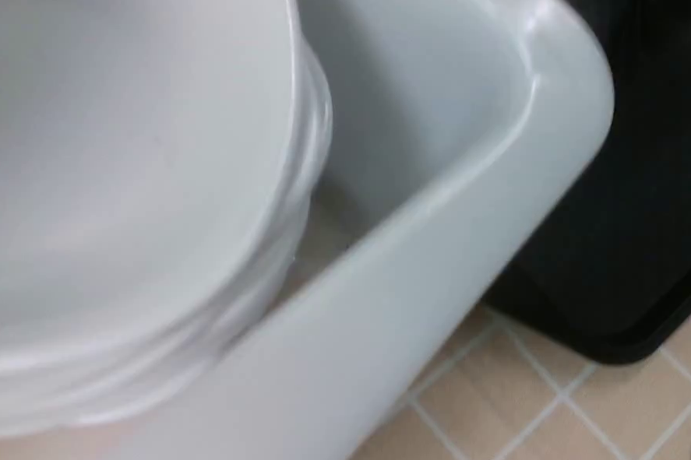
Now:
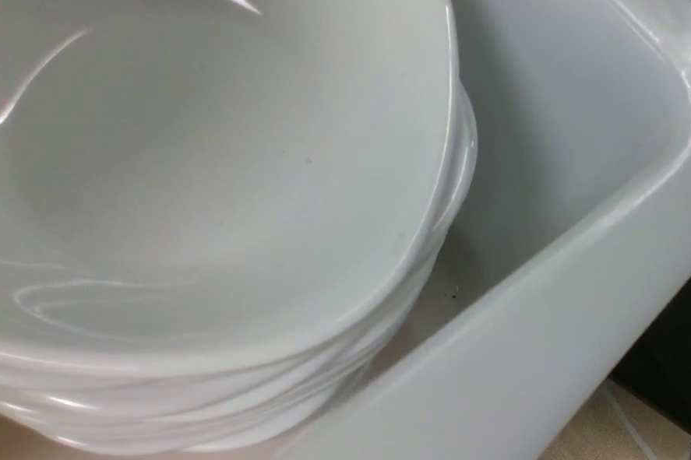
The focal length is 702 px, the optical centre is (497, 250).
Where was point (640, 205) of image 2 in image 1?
[475, 179]
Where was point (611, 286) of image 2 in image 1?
[446, 261]
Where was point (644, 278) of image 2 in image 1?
[478, 251]
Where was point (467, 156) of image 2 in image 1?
[317, 131]
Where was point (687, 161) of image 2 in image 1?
[522, 132]
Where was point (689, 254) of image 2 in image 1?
[522, 224]
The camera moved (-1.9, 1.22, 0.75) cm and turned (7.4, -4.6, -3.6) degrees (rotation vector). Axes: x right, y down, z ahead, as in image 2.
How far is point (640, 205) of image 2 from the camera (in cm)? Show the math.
Same point in image 1: (475, 179)
Lens distortion: small
Corrected for the turn = (475, 179) rotated by (-7.4, 4.6, 3.6) degrees = (533, 270)
Disparity in x = 533 - 640 = -107 px
Pixels from centre = 533 - 497 = 36 px
Depth = (focal length * move right - pixels from centre * move ahead) / disparity = (702 * (-1.9) - 36 * 0.75) / (-107) = (-1333.8 - 27) / (-107) = -1360.8 / (-107) = 12.7 cm
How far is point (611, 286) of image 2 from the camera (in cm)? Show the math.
Same point in image 1: (446, 261)
Lens distortion: small
Corrected for the turn = (446, 261) rotated by (-7.4, 4.6, 3.6) degrees = (499, 351)
Disparity in x = 499 - 611 = -112 px
Pixels from centre = 499 - 497 = 2 px
Depth = (focal length * move right - pixels from centre * move ahead) / disparity = (702 * (-1.9) - 2 * 0.75) / (-112) = (-1333.8 - 1.5) / (-112) = -1335.3 / (-112) = 11.9 cm
